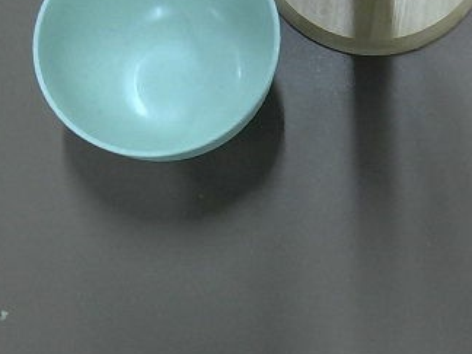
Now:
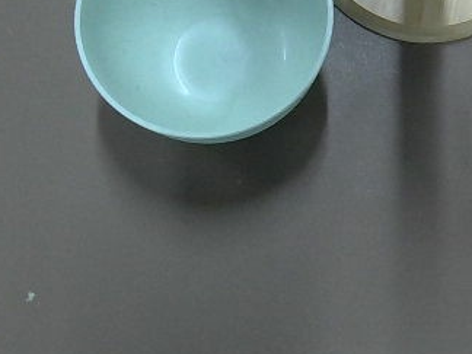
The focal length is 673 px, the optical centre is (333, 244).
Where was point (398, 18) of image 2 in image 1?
[348, 32]
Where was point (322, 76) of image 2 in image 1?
[277, 91]
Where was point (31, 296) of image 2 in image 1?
[4, 315]
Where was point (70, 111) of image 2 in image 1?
[36, 136]
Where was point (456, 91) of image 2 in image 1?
[408, 100]
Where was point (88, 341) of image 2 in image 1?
out of view
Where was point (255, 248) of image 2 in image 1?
[219, 260]
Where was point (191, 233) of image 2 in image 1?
[156, 249]
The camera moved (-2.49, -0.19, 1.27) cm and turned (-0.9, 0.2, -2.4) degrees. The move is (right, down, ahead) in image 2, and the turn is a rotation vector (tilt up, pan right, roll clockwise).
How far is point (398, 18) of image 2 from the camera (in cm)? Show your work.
Match in image 1: (348, 32)
Lens distortion: small
Without the rotation = (348, 32) rotated by (0.9, -0.2, 2.4) degrees = (355, 21)
Parallax in x = 355 - 398 = -43 px
Pixels from centre = 355 - 333 = 22 px
Depth = (focal length × move right - pixels from centre × move ahead) / parallax = (673 × (-2.49) - 22 × 1.27) / (-43) = (-1675.77 - 27.94) / (-43) = -1703.71 / (-43) = 39.6 cm
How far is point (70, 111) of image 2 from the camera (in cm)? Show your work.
Match in image 1: (36, 136)
Lens distortion: small
Without the rotation = (36, 136) rotated by (0.9, -0.2, 2.4) degrees = (37, 112)
Parallax in x = 37 - 70 = -33 px
Pixels from centre = 37 - 333 = -296 px
Depth = (focal length × move right - pixels from centre × move ahead) / parallax = (673 × (-2.49) - (-296) × 1.27) / (-33) = (-1675.77 - (-375.92)) / (-33) = -1299.85 / (-33) = 39.4 cm
